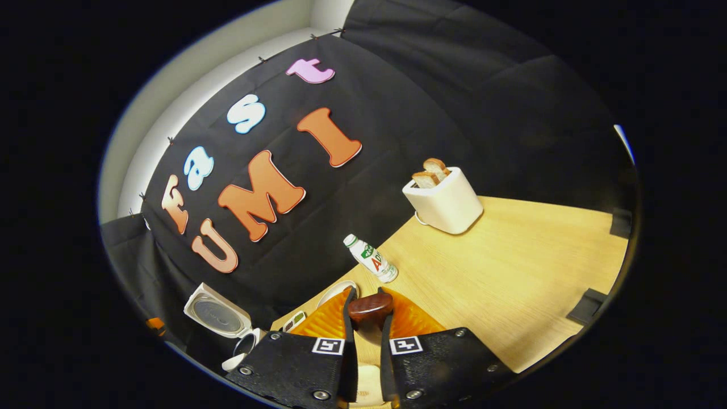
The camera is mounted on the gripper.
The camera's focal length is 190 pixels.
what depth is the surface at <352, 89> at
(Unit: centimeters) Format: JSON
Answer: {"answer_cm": 66.8}
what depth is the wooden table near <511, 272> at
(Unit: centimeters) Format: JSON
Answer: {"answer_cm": 21.2}
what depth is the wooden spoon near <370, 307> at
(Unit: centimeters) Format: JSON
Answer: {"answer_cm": 9.5}
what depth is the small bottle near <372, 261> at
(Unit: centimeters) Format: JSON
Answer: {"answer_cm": 42.7}
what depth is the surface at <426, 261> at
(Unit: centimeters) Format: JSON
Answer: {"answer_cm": 43.0}
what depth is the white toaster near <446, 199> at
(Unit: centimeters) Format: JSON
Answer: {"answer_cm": 36.2}
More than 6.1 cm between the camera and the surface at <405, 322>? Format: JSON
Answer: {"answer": true}
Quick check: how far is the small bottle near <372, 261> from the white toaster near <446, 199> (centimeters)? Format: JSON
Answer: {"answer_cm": 23.8}
